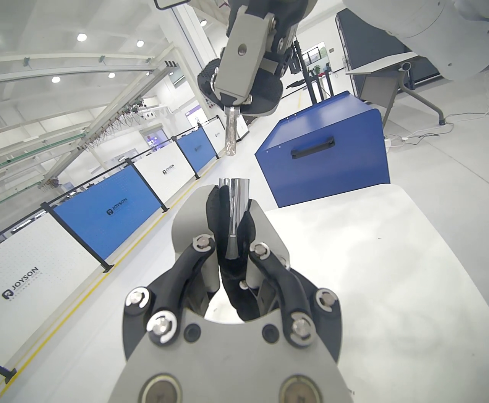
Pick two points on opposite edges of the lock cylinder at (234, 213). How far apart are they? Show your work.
Actual span ≈ 4.9 cm
Edge pixels: (234, 178), (234, 259)
Apparent span = 259 - 178 = 81 px
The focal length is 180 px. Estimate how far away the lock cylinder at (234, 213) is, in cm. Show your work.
Depth = focal length * actual span / apparent span = 180 * 4.9 / 81 = 10.9 cm
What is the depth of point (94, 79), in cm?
454.3
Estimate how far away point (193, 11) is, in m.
4.184
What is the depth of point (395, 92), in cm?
168.0
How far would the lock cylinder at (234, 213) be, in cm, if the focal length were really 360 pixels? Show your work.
Depth = focal length * actual span / apparent span = 360 * 4.9 / 81 = 21.8 cm
